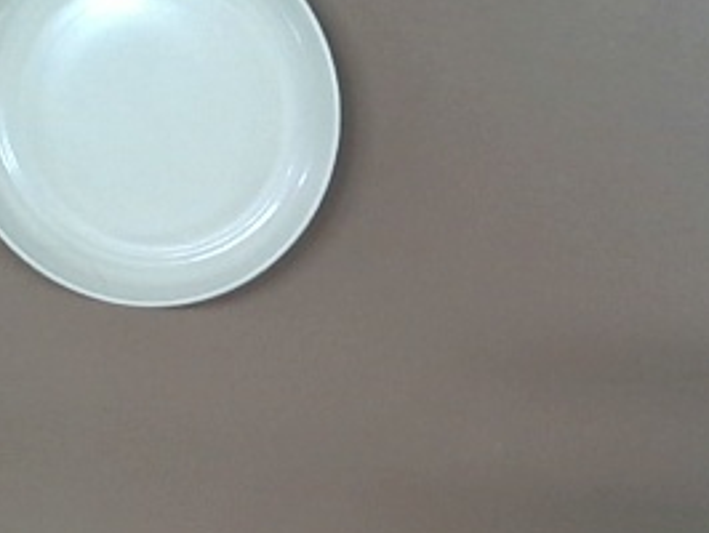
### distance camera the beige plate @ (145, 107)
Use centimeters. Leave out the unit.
54.9

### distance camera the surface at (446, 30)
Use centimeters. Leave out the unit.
54.9

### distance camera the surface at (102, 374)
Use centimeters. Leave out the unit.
58.4

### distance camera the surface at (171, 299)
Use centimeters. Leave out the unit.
55.4

